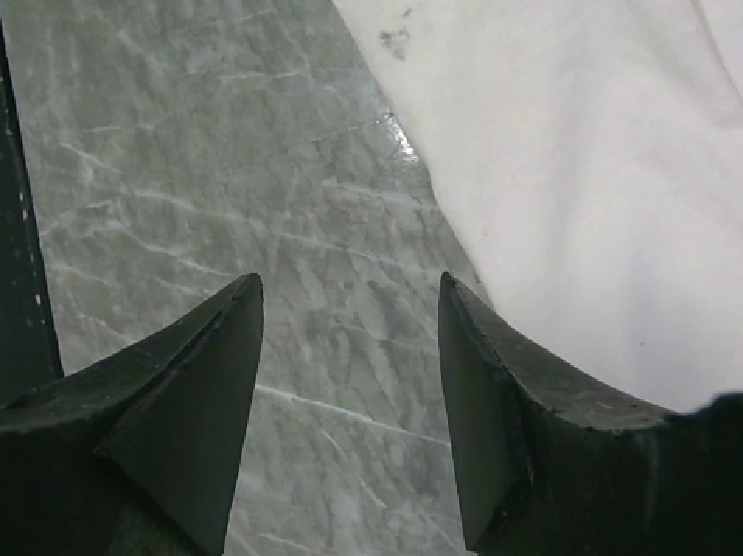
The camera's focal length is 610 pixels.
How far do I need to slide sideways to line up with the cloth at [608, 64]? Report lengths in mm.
95 millimeters right
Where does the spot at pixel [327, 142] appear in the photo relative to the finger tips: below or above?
above
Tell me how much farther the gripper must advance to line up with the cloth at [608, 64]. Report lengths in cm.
~11.1 centimeters
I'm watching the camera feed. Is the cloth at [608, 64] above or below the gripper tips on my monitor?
above
